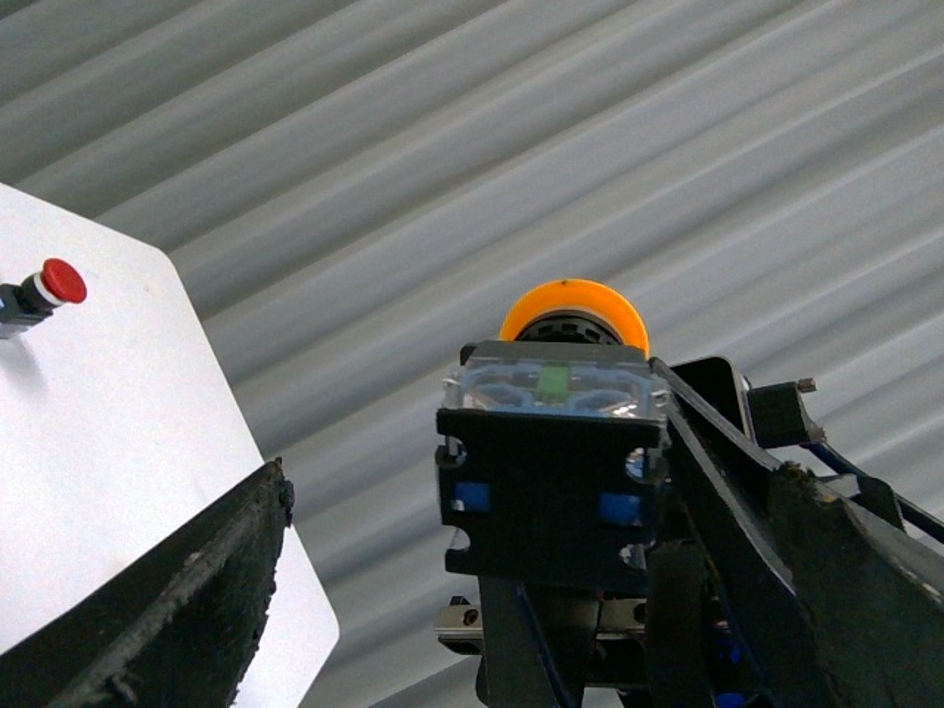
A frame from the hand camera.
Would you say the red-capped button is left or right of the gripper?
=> left
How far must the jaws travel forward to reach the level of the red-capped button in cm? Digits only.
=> 29.7
